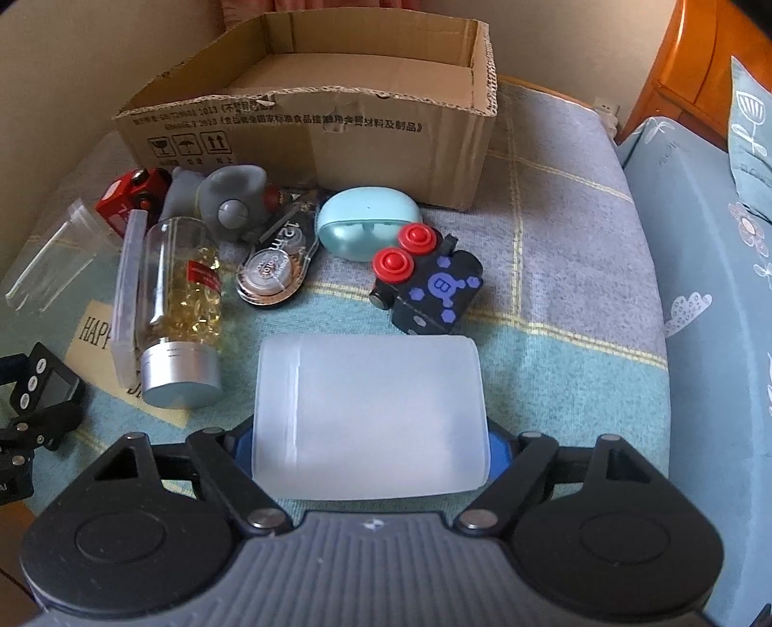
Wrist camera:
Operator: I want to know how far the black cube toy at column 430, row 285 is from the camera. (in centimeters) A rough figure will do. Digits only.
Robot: 16
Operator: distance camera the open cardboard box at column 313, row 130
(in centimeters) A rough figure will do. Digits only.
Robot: 18
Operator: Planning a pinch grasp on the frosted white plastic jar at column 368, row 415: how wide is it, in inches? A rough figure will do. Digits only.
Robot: 2
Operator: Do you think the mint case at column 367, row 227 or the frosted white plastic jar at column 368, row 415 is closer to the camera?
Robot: frosted white plastic jar
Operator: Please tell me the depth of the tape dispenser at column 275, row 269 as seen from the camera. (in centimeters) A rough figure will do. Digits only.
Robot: 19
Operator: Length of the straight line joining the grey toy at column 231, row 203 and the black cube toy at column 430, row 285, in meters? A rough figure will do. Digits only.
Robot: 0.11
